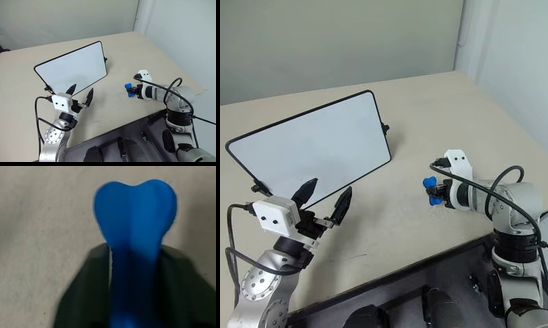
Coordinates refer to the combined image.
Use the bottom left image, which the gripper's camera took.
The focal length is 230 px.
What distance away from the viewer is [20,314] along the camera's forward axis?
193mm

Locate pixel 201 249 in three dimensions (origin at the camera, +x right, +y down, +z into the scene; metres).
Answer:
(0.055, 0.001, 0.135)

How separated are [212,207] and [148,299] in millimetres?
84

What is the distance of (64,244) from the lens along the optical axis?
0.628 ft

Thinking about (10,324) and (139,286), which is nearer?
(139,286)

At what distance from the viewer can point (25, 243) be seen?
0.209 metres

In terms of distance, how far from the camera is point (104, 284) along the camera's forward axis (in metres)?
0.073

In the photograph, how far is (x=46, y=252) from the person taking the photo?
0.197 meters

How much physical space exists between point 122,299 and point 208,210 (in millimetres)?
86

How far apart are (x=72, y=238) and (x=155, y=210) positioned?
11.2cm

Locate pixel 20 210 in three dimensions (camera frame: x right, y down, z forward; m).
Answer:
(-0.084, -0.035, 0.217)

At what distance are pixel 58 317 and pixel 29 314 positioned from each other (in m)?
0.136

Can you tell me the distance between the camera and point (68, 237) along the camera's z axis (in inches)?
7.52

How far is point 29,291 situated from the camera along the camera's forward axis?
19.5cm

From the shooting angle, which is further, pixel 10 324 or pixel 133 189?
pixel 10 324

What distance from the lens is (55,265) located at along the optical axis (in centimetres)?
19.0
